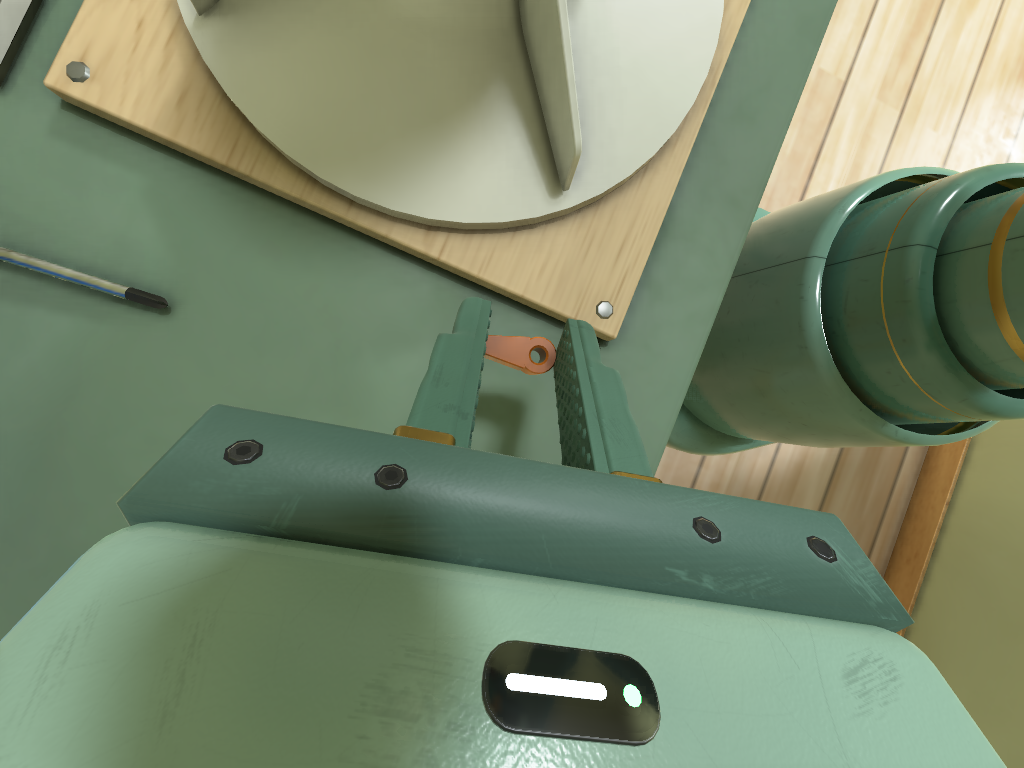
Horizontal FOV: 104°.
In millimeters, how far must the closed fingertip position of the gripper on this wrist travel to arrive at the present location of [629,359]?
94

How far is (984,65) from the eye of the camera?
1.080m

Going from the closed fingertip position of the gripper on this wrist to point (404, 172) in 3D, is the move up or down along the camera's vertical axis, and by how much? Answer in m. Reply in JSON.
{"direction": "up", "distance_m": 0.077}

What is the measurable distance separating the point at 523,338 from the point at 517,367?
1.1 centimetres

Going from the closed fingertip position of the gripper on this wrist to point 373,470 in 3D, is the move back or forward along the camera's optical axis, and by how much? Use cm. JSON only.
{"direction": "back", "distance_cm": 9.2}

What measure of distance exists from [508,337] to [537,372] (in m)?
0.017

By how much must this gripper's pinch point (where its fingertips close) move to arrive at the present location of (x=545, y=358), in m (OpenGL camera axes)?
(0.008, -0.010, 0.000)

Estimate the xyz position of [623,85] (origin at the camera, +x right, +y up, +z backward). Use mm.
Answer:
(53, 142, -190)

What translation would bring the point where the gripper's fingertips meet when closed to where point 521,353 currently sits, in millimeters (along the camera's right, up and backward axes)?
(-1, -8, 2)

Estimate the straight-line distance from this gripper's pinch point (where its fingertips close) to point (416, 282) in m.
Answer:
0.087

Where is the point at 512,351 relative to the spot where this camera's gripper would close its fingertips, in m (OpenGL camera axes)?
(-0.004, -0.007, 0.003)

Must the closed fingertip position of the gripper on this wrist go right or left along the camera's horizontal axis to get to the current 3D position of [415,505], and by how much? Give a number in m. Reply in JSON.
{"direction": "left", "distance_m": 0.018}

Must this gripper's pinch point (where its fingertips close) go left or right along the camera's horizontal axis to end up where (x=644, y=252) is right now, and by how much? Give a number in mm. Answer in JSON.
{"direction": "right", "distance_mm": 66}

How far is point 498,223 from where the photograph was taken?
19.7 centimetres

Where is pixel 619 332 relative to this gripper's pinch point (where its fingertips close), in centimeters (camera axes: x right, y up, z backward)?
(5.5, 0.9, -7.1)

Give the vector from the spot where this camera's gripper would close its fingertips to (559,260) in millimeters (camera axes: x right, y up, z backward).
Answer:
(20, 44, -55)

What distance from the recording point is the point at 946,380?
14.26 inches

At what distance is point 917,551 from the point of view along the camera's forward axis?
983mm

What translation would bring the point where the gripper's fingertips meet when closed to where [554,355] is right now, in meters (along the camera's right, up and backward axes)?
(0.012, -0.009, 0.001)

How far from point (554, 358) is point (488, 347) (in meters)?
0.025
